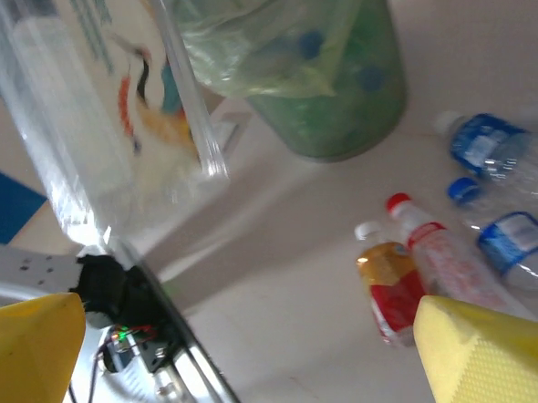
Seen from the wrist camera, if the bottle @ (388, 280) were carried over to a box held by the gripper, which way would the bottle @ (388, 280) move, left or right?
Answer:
Left
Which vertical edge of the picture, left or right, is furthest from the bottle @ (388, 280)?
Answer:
Left
